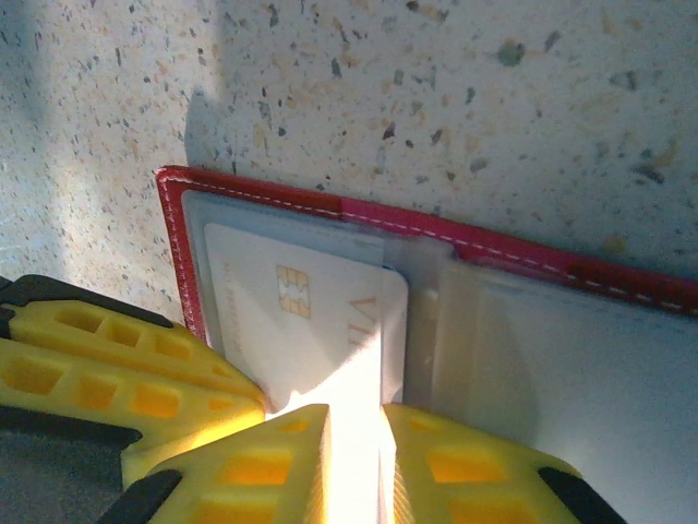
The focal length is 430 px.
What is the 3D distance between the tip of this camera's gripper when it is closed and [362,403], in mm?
5

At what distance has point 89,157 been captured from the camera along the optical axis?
0.476ft

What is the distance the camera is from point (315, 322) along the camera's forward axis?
0.09m

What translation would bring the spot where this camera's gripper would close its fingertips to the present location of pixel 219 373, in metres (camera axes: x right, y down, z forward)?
(-0.036, -0.006, 0.020)

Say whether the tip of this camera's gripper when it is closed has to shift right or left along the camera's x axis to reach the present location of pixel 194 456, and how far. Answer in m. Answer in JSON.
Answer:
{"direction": "left", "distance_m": 0.026}

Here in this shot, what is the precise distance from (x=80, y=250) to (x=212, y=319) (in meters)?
0.10

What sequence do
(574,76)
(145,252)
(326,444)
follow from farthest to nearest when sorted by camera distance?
(145,252) > (326,444) > (574,76)

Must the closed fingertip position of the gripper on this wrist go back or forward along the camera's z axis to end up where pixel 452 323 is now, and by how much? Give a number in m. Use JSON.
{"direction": "back", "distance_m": 0.019}

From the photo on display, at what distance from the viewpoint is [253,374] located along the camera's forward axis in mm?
114

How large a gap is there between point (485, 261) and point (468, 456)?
3.2cm

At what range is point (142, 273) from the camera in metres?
0.15

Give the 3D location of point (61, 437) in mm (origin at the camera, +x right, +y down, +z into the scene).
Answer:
(-50, 30, 73)

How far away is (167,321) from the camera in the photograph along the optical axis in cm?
12.3

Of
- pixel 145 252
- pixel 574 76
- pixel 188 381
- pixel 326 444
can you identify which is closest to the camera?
pixel 574 76

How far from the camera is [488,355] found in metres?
0.07

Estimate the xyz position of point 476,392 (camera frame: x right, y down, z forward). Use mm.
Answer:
(22, 23, 76)

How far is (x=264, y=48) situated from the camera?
0.277ft

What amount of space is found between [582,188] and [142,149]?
0.378 ft

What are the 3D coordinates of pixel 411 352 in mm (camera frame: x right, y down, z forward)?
(12, 16, 81)

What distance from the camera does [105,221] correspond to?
0.16 m

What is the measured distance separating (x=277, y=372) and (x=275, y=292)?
24mm

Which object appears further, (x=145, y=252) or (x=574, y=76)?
(x=145, y=252)

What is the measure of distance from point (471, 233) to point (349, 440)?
0.195ft

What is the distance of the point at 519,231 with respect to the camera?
2.68 inches

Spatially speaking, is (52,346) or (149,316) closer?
(52,346)

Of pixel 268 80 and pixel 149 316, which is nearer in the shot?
pixel 268 80

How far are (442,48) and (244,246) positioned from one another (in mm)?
57
